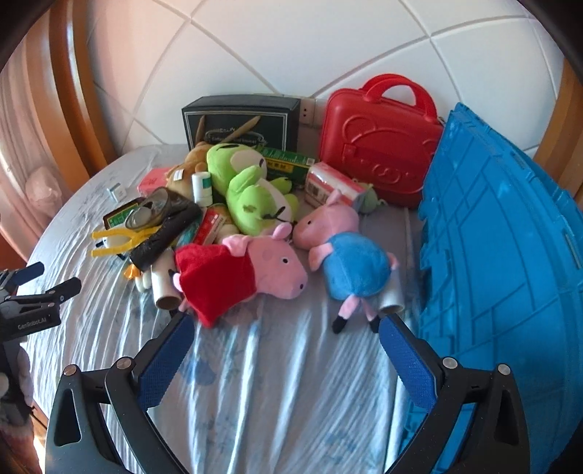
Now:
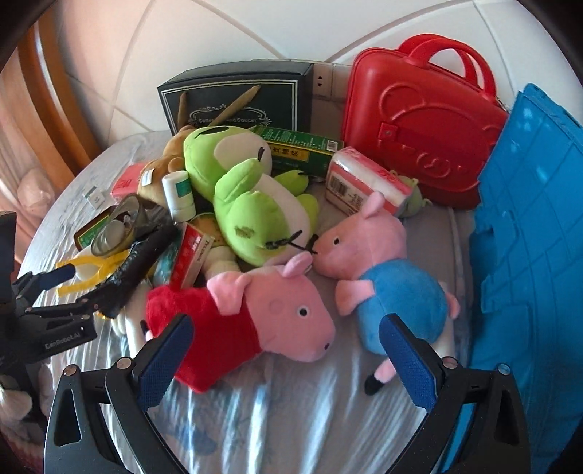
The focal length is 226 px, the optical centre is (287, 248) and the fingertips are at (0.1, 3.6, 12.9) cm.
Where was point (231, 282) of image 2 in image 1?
[239, 238]
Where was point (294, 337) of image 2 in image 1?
[278, 277]
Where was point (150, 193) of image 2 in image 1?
[178, 186]
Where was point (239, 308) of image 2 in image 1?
[243, 253]
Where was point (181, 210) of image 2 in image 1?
[203, 198]
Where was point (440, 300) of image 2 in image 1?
[380, 254]
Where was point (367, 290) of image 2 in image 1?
[328, 249]
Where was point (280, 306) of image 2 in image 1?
[270, 255]
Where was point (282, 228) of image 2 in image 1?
[273, 207]
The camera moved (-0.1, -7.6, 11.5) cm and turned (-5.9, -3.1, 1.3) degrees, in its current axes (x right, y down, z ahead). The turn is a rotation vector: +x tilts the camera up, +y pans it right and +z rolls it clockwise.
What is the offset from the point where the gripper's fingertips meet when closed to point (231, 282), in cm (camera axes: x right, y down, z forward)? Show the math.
Match in image 1: (239, 238)
Lens distortion: small
Corrected for the turn = (239, 238) rotated by (5.9, 3.1, -1.3) degrees = (251, 216)
Parallax in y = 216 - 282 = -66 px
Pixels from centre = 216 - 248 = -32 px
Depth = (focal length * move down - pixels from centre * move ahead) / parallax = (226 * (-7.6) - (-32) * 11.5) / (-66) = (-1717.6 - (-368)) / (-66) = -1349.6 / (-66) = 20.4 cm
Right of the camera: about -5.3 cm
Down from the camera: about 3.2 cm
From the fingertips = (right, down, depth) - fingertips = (-5.3, 3.2, 20.4) - (0.1, 3.6, 12.9) = (-5.4, -0.4, 7.5) cm
Would closing now pinch that exact spot? no
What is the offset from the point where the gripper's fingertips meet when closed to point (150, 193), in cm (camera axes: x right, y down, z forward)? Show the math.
Match in image 1: (178, 186)
Lens distortion: too large to triangulate
Estimated depth: about 25.8 cm
Right of the camera: about -18.5 cm
Down from the camera: about -7.6 cm
From the fingertips = (right, down, depth) - fingertips = (-18.5, -7.6, 25.8) - (0.1, 3.6, 12.9) = (-18.6, -11.2, 12.9) cm
Would closing now pinch that exact spot? no
